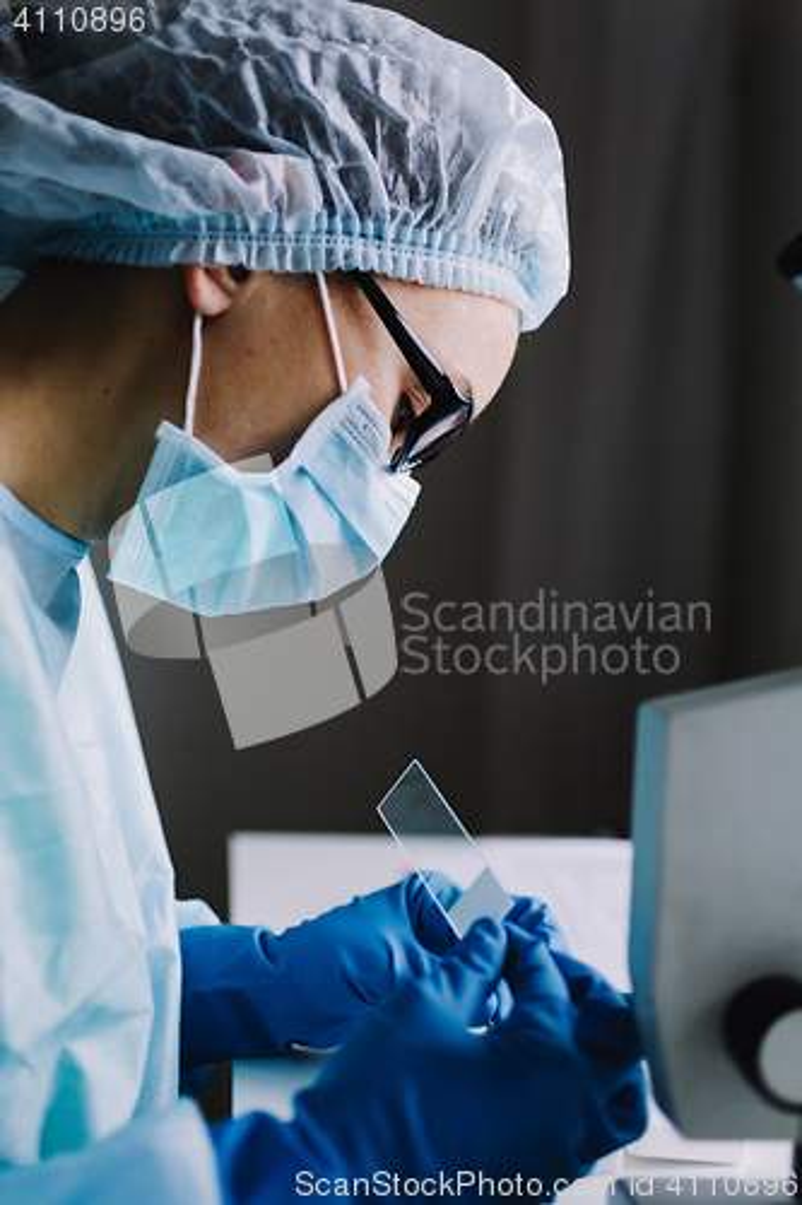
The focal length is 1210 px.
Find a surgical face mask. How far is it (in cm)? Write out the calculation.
Pixel: (266, 509)
Opposite edges: (109, 572), (388, 463)
Size in pixels = sqrt((388 - 109)^2 + (572 - 463)^2) = 300 px
Physical size ≈ 13.3 cm
Depth = focal length * physical size / size in pixels = 1210 * 13.3 / 300 = 53.6 cm
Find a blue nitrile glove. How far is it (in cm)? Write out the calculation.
Pixel: (304, 972)
Opposite edges: (181, 1023), (458, 895)
Size in pixels = sqrt((458 - 181)^2 + (1023 - 895)^2) = 305 px
Physical size ≈ 13.7 cm
Depth = focal length * physical size / size in pixels = 1210 * 13.7 / 305 = 54.4 cm
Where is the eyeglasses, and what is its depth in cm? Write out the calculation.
Pixel: (432, 384)
Opposite edges: (367, 273), (441, 449)
Size in pixels = sqrt((441 - 367)^2 + (449 - 273)^2) = 191 px
Physical size ≈ 8.2 cm
Depth = focal length * physical size / size in pixels = 1210 * 8.2 / 191 = 51.9 cm
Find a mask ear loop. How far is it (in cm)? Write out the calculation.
Pixel: (193, 377)
Opposite edges: (189, 435), (198, 314)
Size in pixels = sqrt((198 - 189)^2 + (435 - 314)^2) = 121 px
Physical size ≈ 5.0 cm
Depth = focal length * physical size / size in pixels = 1210 * 5.0 / 121 = 50.0 cm
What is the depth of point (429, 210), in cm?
50.9
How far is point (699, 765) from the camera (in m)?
0.34
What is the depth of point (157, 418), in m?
0.51
